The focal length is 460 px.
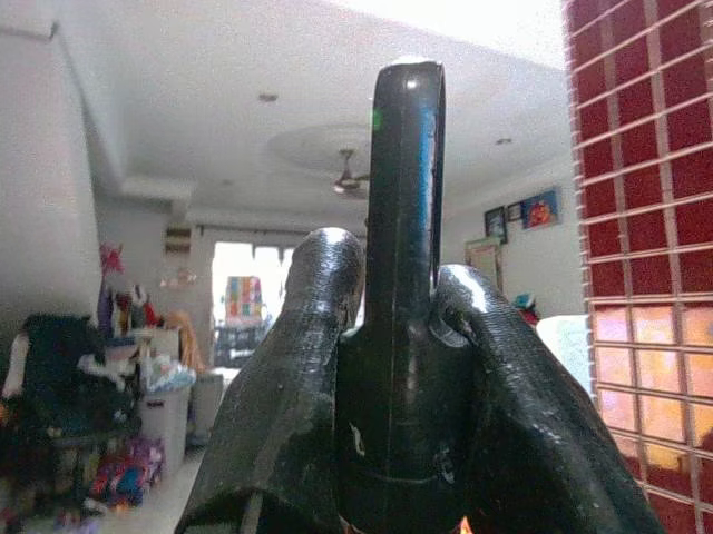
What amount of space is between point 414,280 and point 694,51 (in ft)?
1.742

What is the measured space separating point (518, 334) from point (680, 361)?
1.686 feet

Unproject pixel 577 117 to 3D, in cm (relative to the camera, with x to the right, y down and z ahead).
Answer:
(26.8, -18.7, 55.3)

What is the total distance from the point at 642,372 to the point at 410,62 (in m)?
0.550

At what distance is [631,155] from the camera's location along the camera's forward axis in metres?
0.494

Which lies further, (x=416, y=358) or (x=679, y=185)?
(x=679, y=185)

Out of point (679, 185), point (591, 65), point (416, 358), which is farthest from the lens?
point (591, 65)

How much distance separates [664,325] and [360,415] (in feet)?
1.712

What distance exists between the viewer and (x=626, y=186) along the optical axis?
0.500 meters

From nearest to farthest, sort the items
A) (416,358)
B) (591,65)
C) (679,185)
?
(416,358) < (679,185) < (591,65)

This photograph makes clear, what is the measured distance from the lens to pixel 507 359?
0.203 ft

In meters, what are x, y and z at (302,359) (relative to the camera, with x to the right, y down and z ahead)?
(-0.008, 0.012, 0.061)

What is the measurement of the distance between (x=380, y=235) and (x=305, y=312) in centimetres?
1.6

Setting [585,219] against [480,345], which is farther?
[585,219]

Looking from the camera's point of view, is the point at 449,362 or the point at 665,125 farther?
the point at 665,125

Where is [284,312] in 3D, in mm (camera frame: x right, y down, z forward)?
(-12, 7, 71)

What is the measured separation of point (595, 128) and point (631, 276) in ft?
0.586

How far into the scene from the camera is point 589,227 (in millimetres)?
545

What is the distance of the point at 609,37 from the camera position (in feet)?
1.701

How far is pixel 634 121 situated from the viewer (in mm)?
490

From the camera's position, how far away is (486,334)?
6.7 cm

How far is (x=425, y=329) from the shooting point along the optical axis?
0.067 metres

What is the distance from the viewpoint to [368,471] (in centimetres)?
6.7
